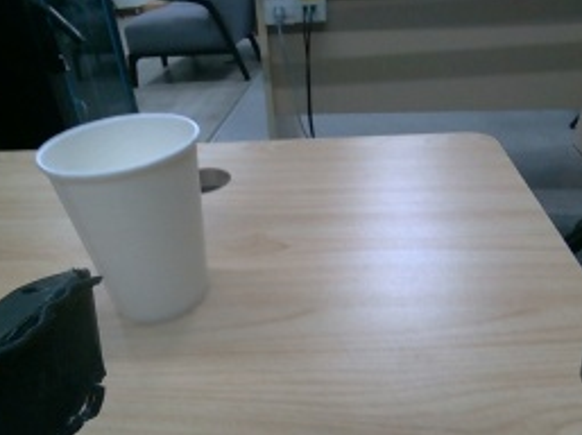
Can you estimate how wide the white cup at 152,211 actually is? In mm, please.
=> 59 millimetres.
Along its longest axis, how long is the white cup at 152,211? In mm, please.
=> 105 millimetres.
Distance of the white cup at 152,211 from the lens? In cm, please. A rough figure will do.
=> 22 centimetres.
